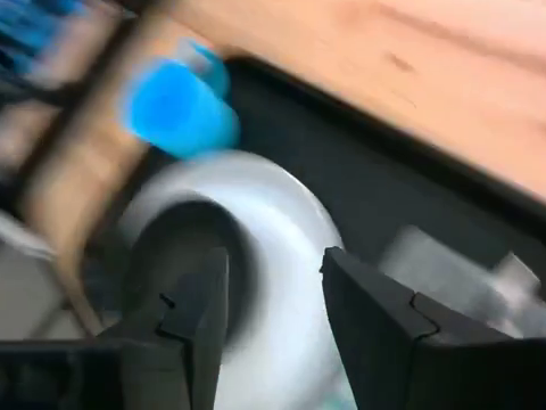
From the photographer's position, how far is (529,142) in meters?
0.300

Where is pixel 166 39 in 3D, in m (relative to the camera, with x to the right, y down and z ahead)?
(-0.150, -0.232, 0.510)

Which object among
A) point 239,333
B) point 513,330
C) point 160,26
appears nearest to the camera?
point 513,330

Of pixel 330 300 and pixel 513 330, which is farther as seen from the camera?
pixel 513 330

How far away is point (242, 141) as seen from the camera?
410 millimetres

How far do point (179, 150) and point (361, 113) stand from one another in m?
0.189

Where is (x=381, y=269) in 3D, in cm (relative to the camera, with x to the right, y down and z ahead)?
(9.1, 5.4, 32.0)

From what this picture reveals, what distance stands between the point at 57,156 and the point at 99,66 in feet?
0.500

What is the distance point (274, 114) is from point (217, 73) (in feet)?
0.297

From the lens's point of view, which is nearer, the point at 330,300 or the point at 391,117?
the point at 330,300

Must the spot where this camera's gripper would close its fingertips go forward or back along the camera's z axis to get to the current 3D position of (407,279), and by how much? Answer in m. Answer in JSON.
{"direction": "forward", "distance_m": 0.193}

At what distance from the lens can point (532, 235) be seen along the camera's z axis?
281 mm

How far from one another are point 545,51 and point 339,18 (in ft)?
0.619

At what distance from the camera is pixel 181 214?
0.351m

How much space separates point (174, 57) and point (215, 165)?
0.194 metres

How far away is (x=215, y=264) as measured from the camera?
3.59 inches

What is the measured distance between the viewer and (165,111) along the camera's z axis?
1.228 feet

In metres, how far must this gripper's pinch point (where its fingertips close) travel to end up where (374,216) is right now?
0.239

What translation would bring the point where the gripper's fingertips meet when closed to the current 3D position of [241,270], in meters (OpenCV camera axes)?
(-0.034, 0.044, 0.244)

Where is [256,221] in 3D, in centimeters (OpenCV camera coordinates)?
(-1.7, 1.7, 37.6)

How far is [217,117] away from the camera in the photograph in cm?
38.6

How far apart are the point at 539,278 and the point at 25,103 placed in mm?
700

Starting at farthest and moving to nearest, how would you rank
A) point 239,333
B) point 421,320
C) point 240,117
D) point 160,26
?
point 160,26 > point 240,117 > point 239,333 > point 421,320

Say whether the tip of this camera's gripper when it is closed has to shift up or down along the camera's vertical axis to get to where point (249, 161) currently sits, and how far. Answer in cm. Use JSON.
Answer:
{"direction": "up", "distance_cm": 6.3}

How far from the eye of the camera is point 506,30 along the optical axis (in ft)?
1.070

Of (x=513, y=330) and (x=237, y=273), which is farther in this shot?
(x=237, y=273)

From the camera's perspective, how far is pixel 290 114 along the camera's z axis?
39.3 centimetres
